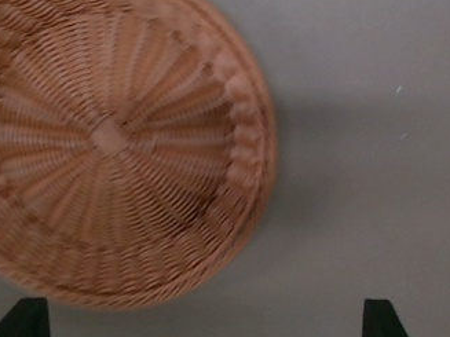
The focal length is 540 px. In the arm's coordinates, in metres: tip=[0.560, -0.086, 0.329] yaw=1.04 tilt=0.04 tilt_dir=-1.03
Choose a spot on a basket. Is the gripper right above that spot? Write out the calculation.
Basket: at (98, 139)
Spot straight below the gripper: (240, 127)
Gap right in the image ~ -0.127 m
Gap up in the image ~ -0.013 m
Image right, in the arm's axes = (cos(yaw), sin(yaw)) = (cos(1.04), sin(1.04)) = (0.506, 0.862)
Image up, in the arm's axes = (-sin(yaw), cos(yaw)) = (-0.862, 0.506)
Move = gap right * image right + gap up * image up = -0.127 * (0.506, 0.862) + (-0.013) * (-0.862, 0.506) = (-0.053, -0.116) m
Target = tip + move = (0.560, -0.086) + (-0.053, -0.116) = (0.507, -0.202) m
Length of the move = sqrt((-0.053)**2 + (-0.116)**2) = 0.128 m
Lined up (within 0.02 m)? 0.128 >= 0.02, so no
